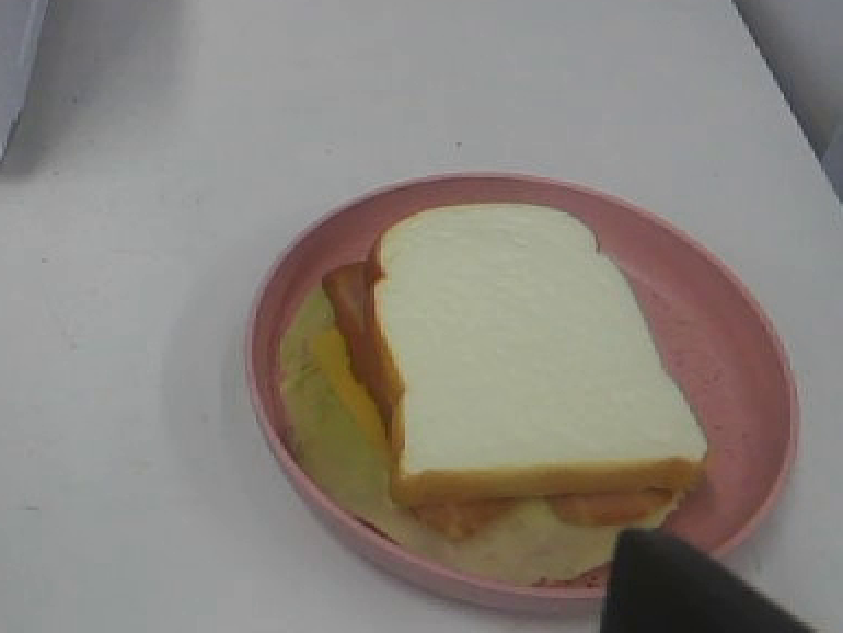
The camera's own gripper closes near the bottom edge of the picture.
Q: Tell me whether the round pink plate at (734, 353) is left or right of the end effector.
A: Should be right.
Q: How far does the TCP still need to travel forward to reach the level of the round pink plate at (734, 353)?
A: Around 30.9cm to go.
